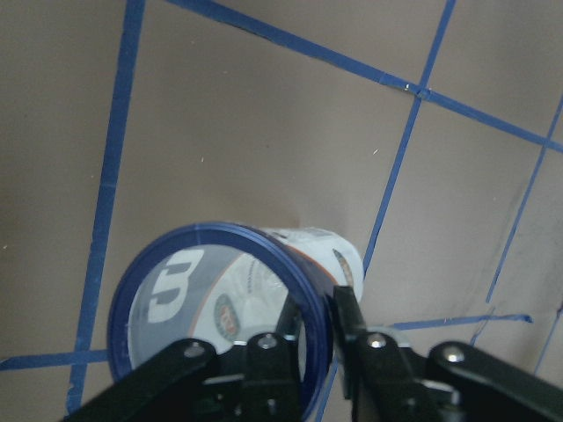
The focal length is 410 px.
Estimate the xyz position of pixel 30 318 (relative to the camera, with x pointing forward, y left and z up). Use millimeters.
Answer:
(250, 158, -67)

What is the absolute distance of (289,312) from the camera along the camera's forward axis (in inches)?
5.46

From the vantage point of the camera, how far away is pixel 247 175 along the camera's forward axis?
297 mm

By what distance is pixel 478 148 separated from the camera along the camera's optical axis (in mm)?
431

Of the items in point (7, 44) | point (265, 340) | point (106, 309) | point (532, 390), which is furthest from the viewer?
point (106, 309)

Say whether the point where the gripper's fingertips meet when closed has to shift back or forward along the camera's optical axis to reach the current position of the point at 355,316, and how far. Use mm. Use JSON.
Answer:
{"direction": "back", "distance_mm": 25}

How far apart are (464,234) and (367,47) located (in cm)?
25.4

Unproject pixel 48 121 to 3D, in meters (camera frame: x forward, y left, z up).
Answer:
(0.223, 0.131, 0.048)

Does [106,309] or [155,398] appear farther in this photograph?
[106,309]

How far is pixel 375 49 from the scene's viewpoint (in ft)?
1.053

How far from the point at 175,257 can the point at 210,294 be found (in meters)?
0.032

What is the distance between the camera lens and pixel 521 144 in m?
0.470

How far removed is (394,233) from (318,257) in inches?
7.03

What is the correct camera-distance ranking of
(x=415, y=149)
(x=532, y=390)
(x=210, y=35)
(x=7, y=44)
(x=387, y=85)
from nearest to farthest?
(x=532, y=390) → (x=7, y=44) → (x=210, y=35) → (x=387, y=85) → (x=415, y=149)

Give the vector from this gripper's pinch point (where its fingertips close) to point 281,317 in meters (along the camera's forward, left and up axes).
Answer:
(-0.023, 0.014, 0.003)

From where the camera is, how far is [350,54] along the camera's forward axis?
0.311m

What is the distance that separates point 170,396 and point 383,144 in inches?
11.80

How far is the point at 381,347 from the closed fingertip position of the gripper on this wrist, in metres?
0.049

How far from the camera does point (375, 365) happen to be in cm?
10.3

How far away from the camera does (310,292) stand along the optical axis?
141 mm

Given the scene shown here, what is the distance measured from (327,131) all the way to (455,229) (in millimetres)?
218

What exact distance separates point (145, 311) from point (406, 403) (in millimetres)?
126

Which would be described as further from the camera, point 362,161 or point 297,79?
point 362,161

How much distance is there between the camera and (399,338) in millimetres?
118

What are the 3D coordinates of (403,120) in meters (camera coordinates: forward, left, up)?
(0.361, -0.100, 0.078)

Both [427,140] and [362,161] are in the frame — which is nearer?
[362,161]

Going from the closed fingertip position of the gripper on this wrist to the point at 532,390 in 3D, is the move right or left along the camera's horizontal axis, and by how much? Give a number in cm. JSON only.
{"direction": "right", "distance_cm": 4.3}
